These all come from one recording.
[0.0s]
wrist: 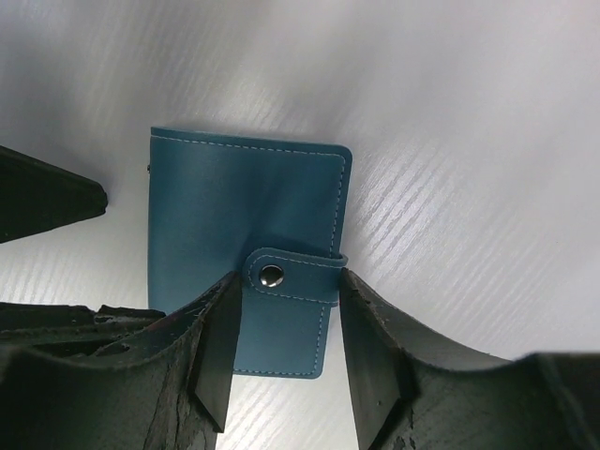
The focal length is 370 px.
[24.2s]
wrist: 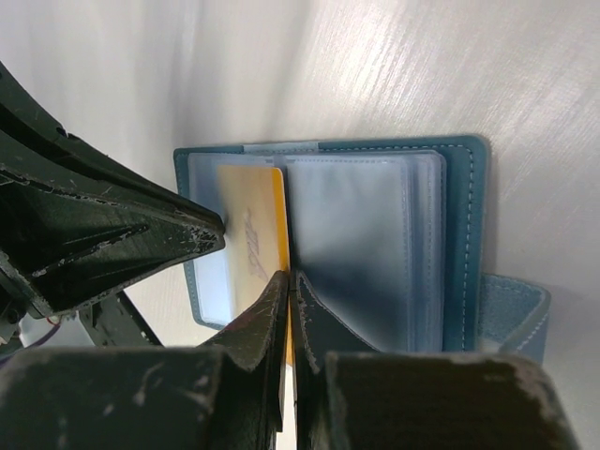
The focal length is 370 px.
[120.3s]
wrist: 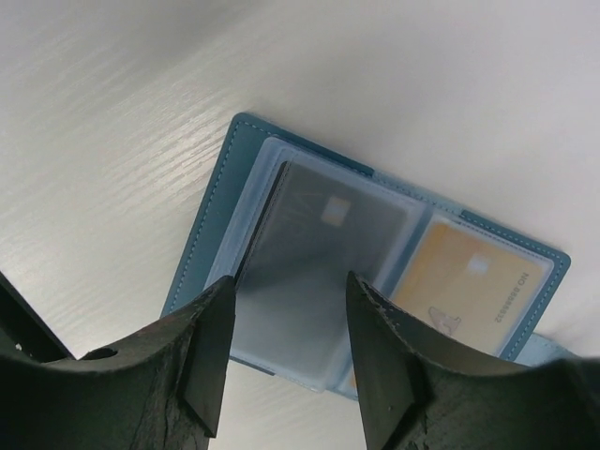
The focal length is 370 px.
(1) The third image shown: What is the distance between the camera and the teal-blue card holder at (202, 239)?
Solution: around 15.1 centimeters
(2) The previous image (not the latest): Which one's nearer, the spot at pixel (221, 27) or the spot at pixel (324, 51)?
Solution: the spot at pixel (324, 51)
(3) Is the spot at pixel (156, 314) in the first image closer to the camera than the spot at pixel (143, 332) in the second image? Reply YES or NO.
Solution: YES
